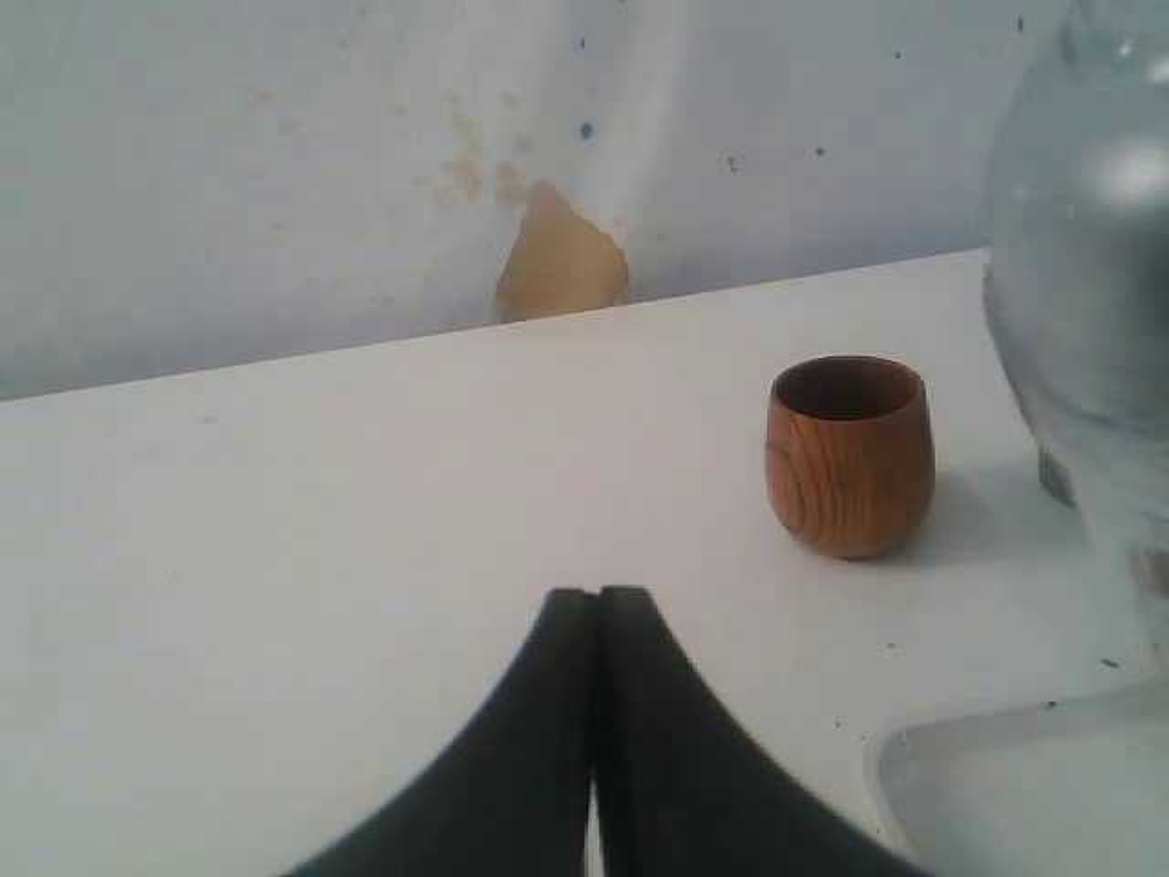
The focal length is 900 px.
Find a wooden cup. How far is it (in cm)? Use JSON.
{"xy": [850, 459], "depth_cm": 37.8}
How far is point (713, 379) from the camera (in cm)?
59.8
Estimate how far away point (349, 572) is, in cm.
46.1
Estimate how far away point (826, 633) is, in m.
0.38
